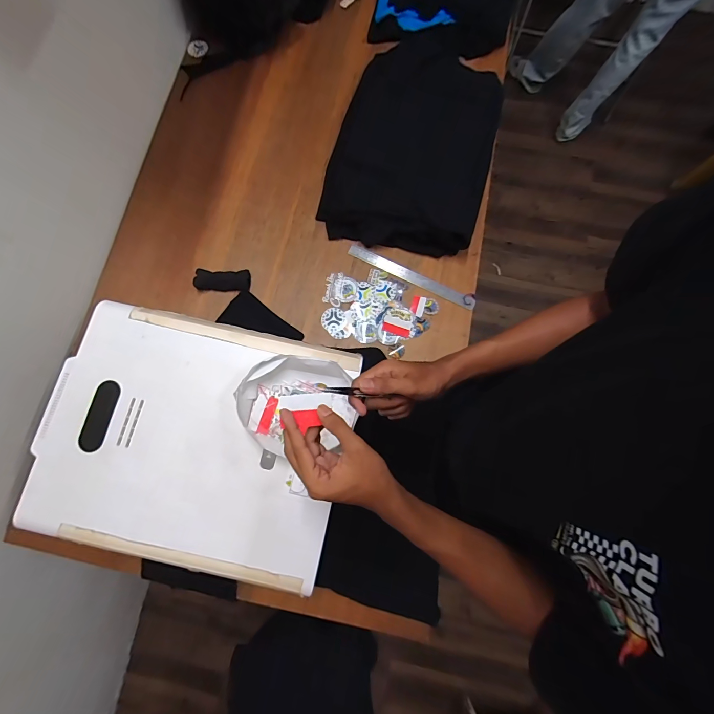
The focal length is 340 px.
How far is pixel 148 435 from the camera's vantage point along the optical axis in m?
0.583

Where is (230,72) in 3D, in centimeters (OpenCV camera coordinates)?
(-35.7, -79.7, 96.6)

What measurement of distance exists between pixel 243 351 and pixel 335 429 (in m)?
0.307

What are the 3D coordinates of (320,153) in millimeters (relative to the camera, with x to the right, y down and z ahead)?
(-97, -542, 915)

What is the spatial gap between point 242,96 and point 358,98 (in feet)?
1.138

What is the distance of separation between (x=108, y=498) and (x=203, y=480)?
0.492 feet

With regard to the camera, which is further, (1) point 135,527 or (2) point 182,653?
(2) point 182,653

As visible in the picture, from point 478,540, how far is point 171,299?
0.836 metres

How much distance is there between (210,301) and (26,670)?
157.7 centimetres

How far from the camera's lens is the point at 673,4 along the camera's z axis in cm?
138.7

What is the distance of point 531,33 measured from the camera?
78.48 inches

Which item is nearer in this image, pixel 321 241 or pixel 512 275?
pixel 321 241

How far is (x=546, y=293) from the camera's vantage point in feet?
5.530

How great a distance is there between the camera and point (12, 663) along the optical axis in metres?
1.200

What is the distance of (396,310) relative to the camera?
804 millimetres

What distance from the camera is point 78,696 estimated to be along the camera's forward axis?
4.263 ft

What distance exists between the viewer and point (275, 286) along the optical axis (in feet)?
2.701

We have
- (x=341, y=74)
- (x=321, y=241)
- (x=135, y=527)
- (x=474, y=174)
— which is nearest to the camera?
(x=135, y=527)

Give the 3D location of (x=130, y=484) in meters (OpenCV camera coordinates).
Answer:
(-0.380, 0.215, 0.566)

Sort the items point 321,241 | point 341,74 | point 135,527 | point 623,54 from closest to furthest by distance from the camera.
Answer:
1. point 135,527
2. point 321,241
3. point 341,74
4. point 623,54

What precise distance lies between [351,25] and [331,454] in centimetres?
121.7

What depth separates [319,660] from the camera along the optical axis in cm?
94.8

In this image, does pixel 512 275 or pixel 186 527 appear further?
pixel 512 275
